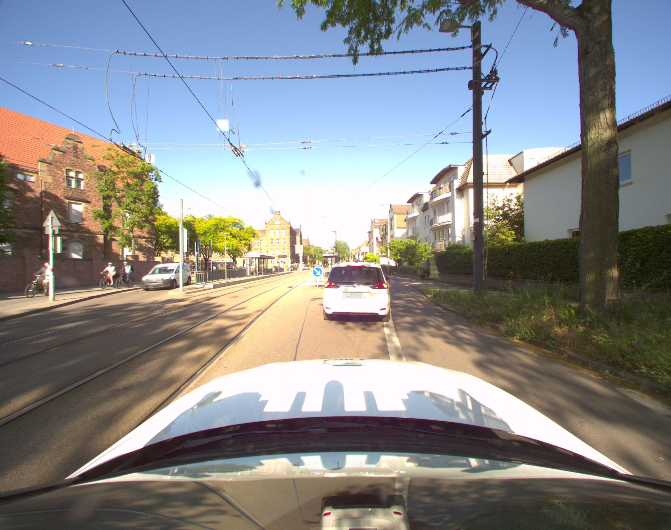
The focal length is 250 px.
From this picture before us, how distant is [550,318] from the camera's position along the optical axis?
4741 millimetres

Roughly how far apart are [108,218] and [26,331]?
32386 millimetres

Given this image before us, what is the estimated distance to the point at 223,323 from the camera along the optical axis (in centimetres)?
683

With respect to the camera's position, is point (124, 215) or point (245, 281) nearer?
point (245, 281)

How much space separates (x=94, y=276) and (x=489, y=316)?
2716cm

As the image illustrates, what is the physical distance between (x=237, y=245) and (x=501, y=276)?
50.2 m

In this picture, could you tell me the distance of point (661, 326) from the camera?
145 inches

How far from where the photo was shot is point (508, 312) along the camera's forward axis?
221 inches

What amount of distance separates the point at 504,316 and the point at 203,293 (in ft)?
49.3

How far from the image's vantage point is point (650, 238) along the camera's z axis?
6342 mm

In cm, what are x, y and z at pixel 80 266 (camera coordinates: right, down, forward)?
(-1965, 24, 1902)

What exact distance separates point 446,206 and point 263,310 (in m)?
24.0

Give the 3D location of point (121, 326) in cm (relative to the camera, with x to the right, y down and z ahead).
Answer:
(-599, 171, 688)

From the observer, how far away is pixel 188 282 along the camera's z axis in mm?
19842

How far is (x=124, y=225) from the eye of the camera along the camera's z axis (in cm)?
3007

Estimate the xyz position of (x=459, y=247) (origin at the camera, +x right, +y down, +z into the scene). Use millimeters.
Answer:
(8960, -1196, 18833)

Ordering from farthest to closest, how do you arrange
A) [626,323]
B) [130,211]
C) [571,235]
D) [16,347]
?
[130,211], [571,235], [16,347], [626,323]

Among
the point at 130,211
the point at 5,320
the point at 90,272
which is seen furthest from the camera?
the point at 130,211

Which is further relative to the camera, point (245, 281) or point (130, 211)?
point (130, 211)

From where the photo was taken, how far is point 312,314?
7.66 metres

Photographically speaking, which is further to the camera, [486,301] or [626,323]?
[486,301]

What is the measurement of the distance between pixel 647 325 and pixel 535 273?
22.9 ft

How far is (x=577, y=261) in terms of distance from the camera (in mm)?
4793
